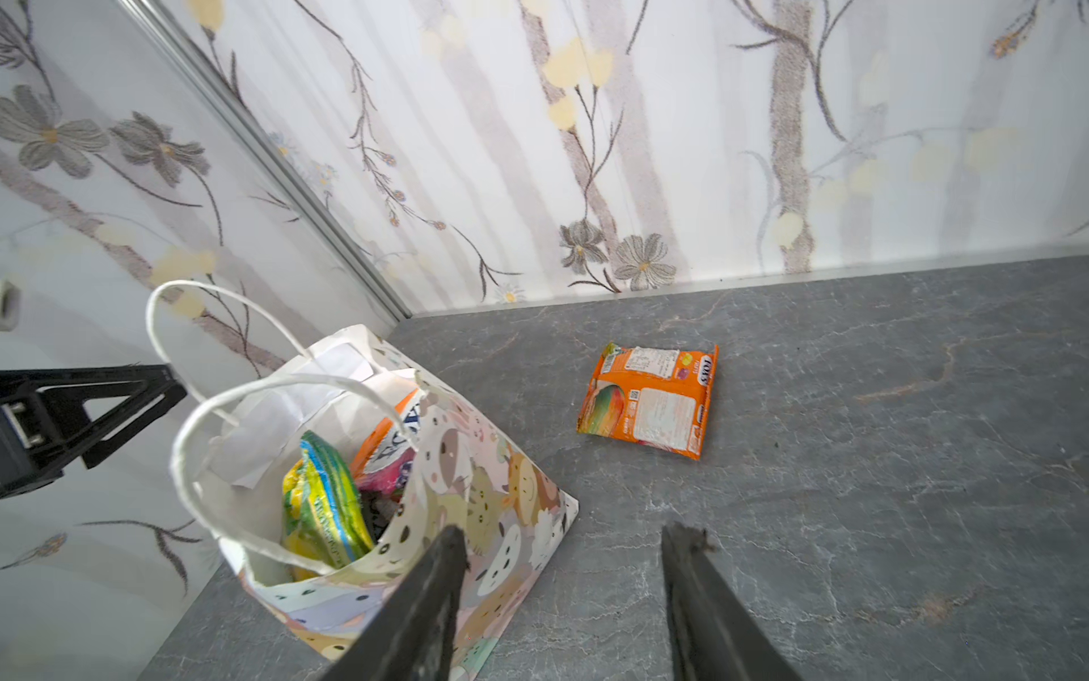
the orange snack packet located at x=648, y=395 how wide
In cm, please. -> Maybe 14.4cm.
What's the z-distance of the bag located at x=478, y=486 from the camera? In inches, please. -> That's 10.2in.
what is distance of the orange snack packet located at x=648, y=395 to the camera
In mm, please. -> Maybe 451mm.
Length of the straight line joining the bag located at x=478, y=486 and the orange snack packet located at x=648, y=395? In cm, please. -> Close to 25.1cm.
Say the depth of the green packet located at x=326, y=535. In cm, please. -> 23.4cm.
